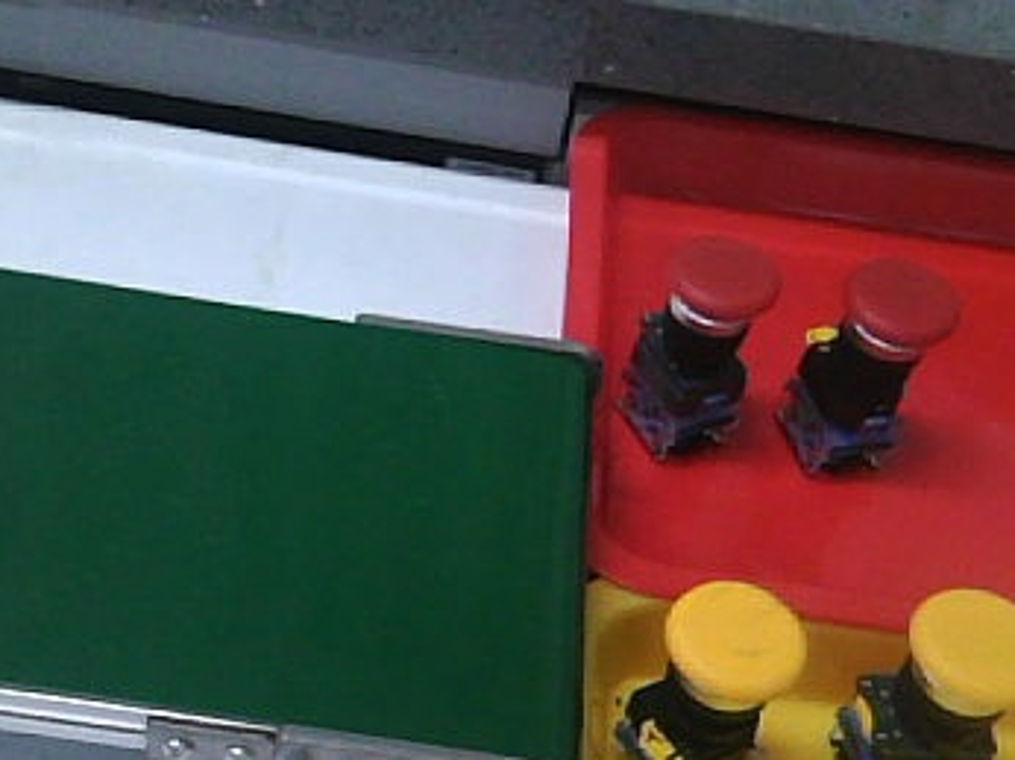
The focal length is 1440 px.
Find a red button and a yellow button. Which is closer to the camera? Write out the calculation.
Red button: at (726, 277), depth ≈ 47.1 cm
Yellow button: at (734, 635), depth ≈ 38.4 cm
Depths: 38.4 < 47.1
Closer to the camera: yellow button
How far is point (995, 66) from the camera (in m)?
0.541
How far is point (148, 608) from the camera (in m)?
0.381
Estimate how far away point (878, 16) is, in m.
0.548
